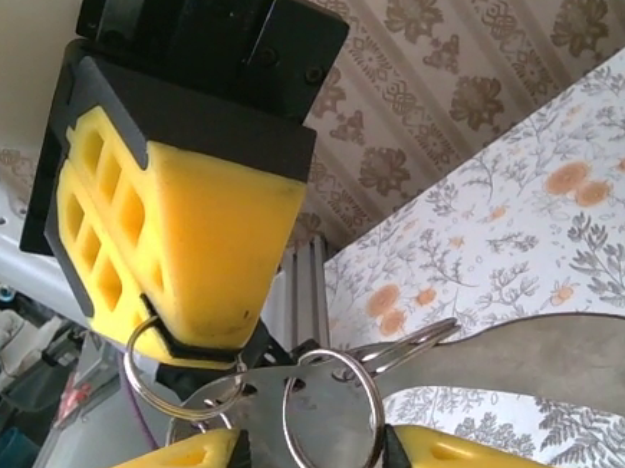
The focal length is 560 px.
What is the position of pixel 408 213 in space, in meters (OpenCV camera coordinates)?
(0.110, -0.024, 0.645)

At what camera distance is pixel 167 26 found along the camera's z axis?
148 millimetres

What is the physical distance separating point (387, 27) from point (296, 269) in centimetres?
31.9

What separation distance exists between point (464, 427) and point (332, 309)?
0.25m

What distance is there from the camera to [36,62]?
0.15 metres

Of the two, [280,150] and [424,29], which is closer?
[280,150]

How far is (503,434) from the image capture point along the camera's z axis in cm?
35.5

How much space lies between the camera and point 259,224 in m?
0.11

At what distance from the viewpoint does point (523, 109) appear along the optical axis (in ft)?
2.29

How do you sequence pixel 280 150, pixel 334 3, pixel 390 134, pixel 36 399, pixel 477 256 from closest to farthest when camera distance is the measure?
pixel 280 150 → pixel 477 256 → pixel 334 3 → pixel 390 134 → pixel 36 399

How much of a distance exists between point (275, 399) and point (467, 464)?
49mm

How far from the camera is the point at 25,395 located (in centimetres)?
130.4

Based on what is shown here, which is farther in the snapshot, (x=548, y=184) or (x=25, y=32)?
(x=548, y=184)

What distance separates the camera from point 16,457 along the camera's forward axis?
288.0 cm

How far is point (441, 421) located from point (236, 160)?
33.7 centimetres

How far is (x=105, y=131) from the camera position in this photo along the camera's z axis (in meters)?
0.12

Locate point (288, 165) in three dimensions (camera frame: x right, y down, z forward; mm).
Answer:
(-5, -15, 123)

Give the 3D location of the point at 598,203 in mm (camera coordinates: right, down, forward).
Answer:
(228, -25, 446)

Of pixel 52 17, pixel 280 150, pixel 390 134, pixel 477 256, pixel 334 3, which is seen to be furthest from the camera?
pixel 390 134

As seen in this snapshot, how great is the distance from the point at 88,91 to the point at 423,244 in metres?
0.48

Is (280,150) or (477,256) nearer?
(280,150)

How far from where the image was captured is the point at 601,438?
1.019 feet

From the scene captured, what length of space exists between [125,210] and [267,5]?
0.225 ft
